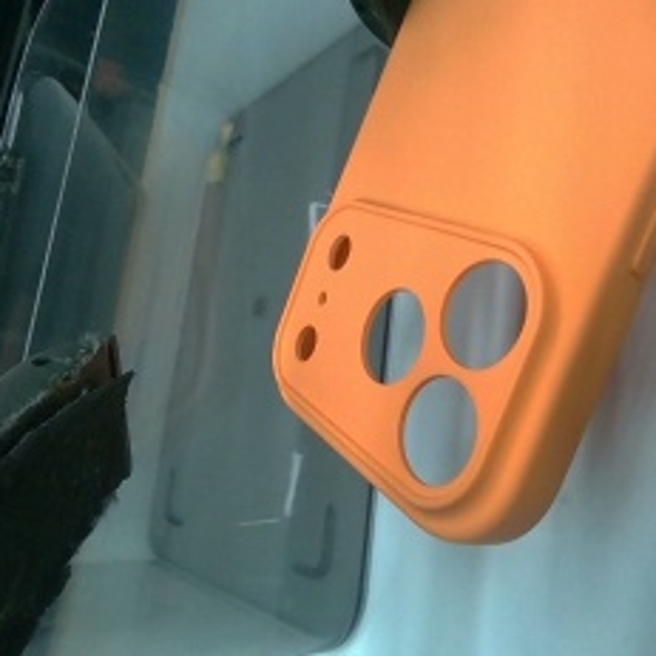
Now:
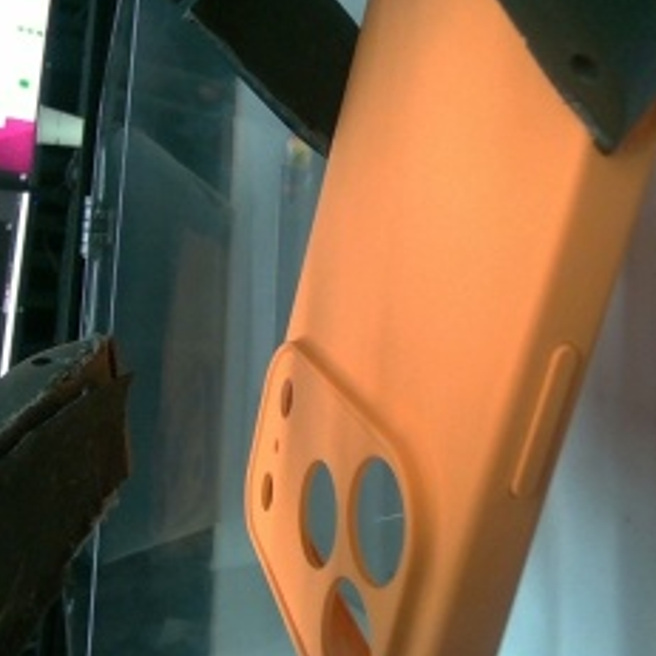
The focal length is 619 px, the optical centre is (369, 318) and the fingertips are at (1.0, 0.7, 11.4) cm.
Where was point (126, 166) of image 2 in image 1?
[43, 116]
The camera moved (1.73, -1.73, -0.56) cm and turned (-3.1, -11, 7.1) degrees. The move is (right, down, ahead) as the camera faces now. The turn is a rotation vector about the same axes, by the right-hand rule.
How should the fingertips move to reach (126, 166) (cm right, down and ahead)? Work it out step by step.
In image 1: (43, 116)
Lens distortion: small
With the camera's turn undone = (43, 116) rotated by (3.1, 11, -7.1) degrees = (156, 129)
Shift in y = 129 − 166 = -37 px
Pixels from centre = 129 − 318 = -189 px
Depth = (focal length × move down − pixels from centre × move ahead) ÷ shift = (619 × (-1.73) − (-189) × (-0.56)) ÷ (-37) = (-1070.87 − 105.84) ÷ (-37) = -1176.71 ÷ (-37) = 31.8 cm
Right of the camera = (x − centre x) × depth ÷ focal length = (126 − 369) × 31.8 ÷ 619 = -12.5 cm
Down from the camera = (y − centre y) × depth ÷ focal length = (166 − 318) × 31.8 ÷ 619 = -7.8 cm
From the fingertips = (right, down, depth) − fingertips = (-12.5, -7.8, 31.8) − (1.0, 0.7, 11.4) = (-13.5, -8.5, 20.4) cm
Would closing now pinch that exact spot? no
